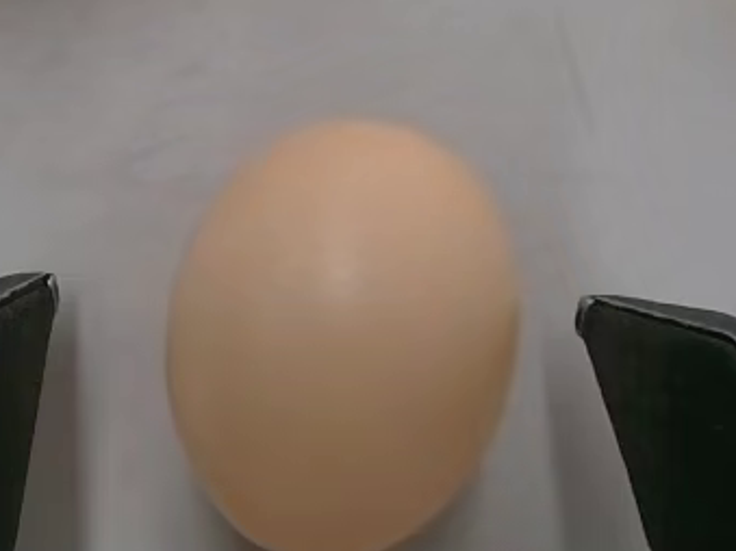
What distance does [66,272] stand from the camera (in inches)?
4.20

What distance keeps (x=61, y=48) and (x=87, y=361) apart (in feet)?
0.139

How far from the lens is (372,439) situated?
0.279 feet

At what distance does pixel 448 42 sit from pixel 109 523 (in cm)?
8.1

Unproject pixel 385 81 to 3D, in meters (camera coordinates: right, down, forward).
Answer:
(0.002, -0.028, 0.123)

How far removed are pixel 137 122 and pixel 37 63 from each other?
1.6 centimetres

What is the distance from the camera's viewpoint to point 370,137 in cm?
9.4

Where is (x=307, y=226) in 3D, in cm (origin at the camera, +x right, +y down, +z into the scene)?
(-0.6, -0.5, 8.5)

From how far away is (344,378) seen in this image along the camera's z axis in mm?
84

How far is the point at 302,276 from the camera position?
0.084 meters

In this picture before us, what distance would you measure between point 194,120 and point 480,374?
5.2cm

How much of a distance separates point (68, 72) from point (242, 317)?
4.9cm

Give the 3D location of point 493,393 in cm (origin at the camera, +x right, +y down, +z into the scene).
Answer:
(1.3, 1.3, 9.5)

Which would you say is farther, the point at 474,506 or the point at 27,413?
the point at 474,506

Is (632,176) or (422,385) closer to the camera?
(422,385)

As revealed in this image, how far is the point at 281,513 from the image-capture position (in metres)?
0.086

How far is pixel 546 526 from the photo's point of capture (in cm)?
11.2

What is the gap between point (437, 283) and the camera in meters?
0.088

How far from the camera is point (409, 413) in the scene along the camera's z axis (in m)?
0.086

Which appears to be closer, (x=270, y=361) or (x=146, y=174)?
(x=270, y=361)
